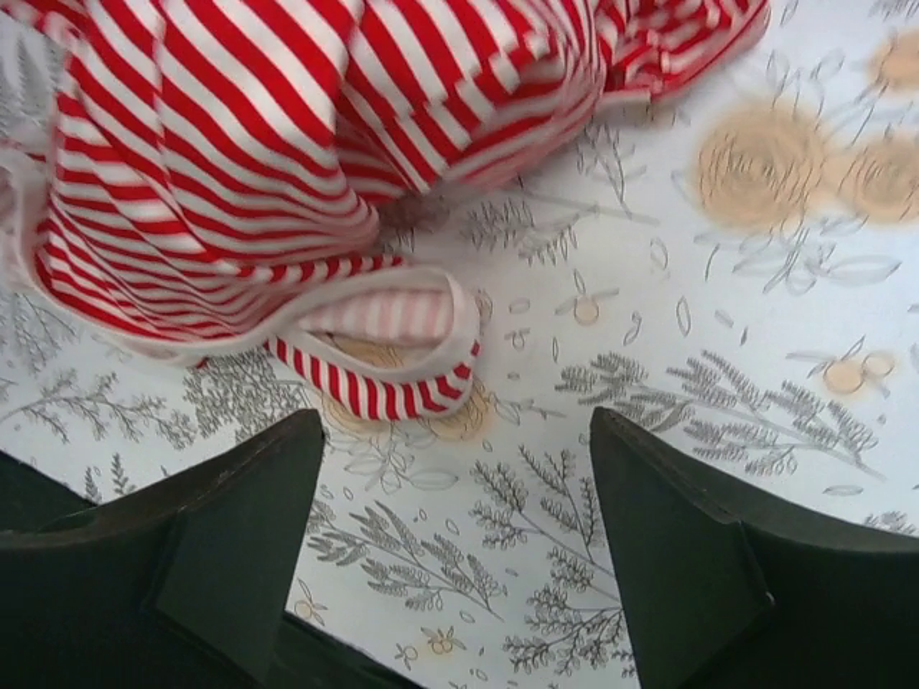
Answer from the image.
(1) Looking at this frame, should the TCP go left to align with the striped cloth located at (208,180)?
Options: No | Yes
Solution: Yes
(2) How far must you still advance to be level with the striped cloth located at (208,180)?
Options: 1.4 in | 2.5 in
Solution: 1.4 in
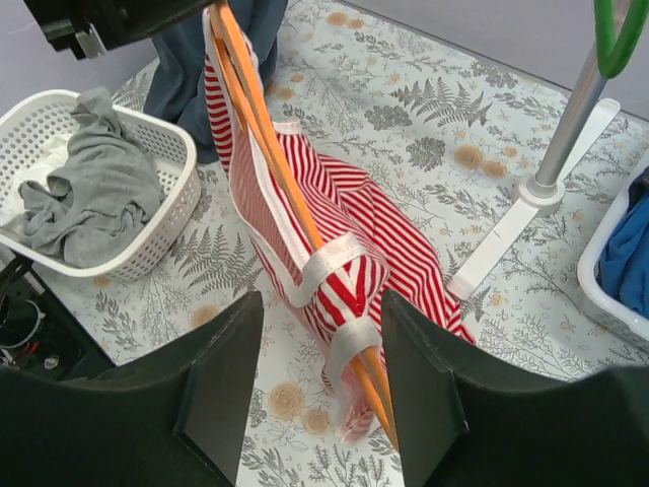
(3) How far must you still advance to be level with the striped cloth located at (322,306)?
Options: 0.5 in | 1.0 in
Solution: 0.5 in
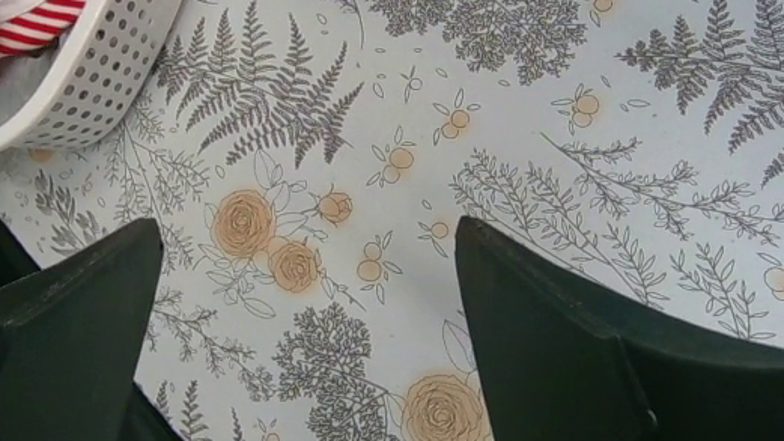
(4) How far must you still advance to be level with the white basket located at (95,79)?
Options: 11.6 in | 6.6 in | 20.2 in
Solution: 6.6 in
